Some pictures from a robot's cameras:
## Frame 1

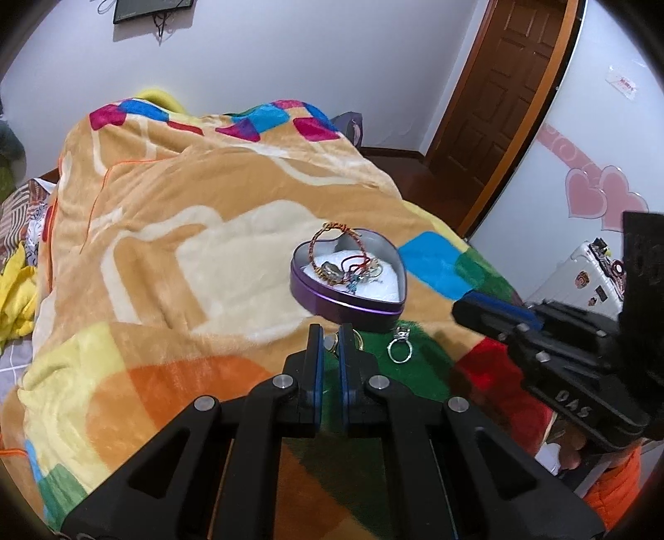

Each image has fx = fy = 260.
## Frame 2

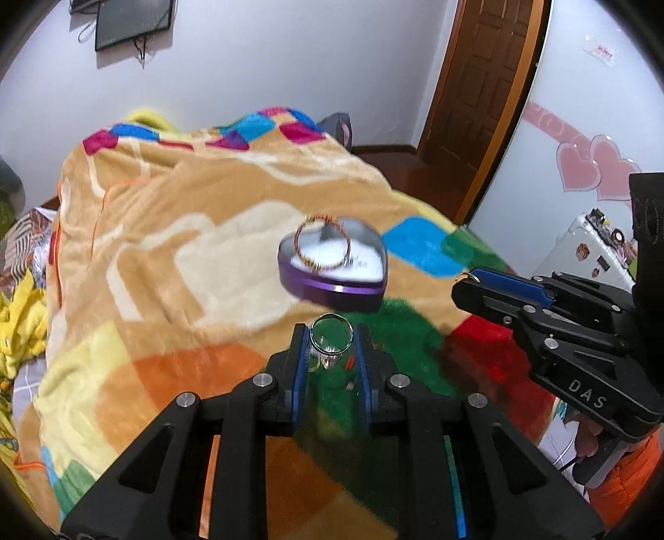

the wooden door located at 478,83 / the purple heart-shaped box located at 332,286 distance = 2024 millimetres
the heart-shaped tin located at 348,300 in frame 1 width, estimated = 97 millimetres
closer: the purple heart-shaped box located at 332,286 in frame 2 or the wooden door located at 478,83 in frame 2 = The purple heart-shaped box
